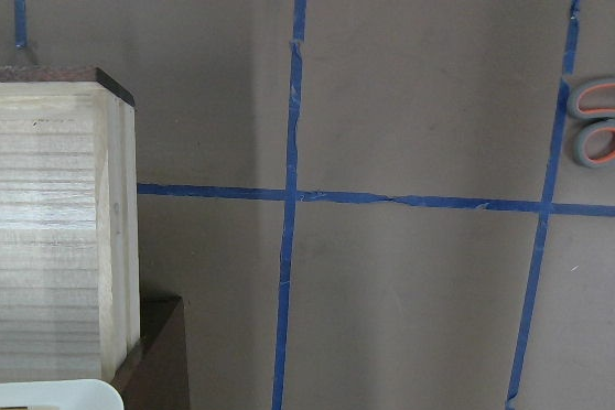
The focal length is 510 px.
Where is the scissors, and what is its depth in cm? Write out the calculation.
Pixel: (582, 110)
Endpoints: (591, 82), (591, 168)
Apparent size = 168 - 82 = 86 px
Real size ≈ 7.6 cm
Depth = focal length × real size / apparent size = 510 × 7.6 / 86 = 45.1 cm
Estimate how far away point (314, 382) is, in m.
0.52
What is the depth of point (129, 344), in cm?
35.8
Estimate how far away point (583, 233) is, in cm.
48.0
